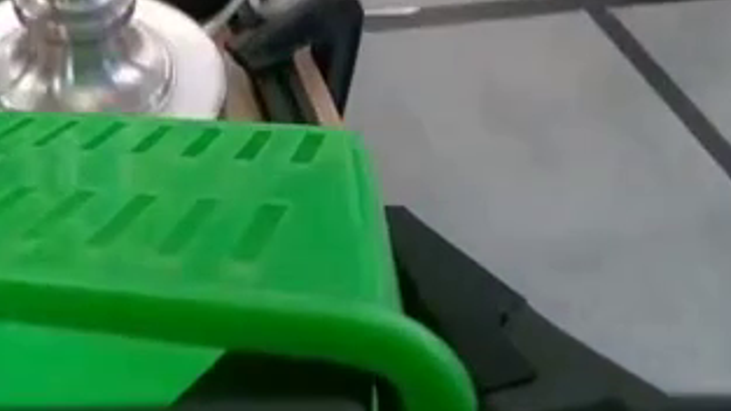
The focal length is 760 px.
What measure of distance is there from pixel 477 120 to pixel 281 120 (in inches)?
50.29

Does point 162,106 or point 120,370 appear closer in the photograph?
point 120,370

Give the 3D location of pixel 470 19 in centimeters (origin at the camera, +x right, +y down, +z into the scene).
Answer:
(25.4, -45.4, 181.2)

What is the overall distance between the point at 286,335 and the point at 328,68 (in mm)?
353

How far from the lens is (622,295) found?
1.380 meters

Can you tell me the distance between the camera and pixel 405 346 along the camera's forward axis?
0.062 m

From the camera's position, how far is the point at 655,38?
190.4cm

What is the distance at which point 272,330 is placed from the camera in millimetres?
63

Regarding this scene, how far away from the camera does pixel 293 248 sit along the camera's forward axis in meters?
0.075

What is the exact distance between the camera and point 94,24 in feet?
0.940

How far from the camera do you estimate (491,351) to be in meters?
0.067

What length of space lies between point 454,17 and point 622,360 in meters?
0.898

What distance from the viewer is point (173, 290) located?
0.065m

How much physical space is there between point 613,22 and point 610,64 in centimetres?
18.3

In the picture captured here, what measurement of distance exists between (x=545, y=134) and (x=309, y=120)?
4.314 ft

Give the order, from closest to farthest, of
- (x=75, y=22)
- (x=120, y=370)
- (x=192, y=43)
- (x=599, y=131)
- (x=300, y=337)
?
(x=300, y=337), (x=120, y=370), (x=75, y=22), (x=192, y=43), (x=599, y=131)

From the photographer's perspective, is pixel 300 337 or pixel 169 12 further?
pixel 169 12

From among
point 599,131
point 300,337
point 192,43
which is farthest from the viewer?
point 599,131

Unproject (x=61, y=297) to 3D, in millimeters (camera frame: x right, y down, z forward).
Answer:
(-26, 8, 65)

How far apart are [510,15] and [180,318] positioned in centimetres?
189.6

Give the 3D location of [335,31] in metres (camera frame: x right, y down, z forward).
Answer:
(-0.017, -0.095, 0.400)

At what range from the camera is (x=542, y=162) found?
1551 millimetres
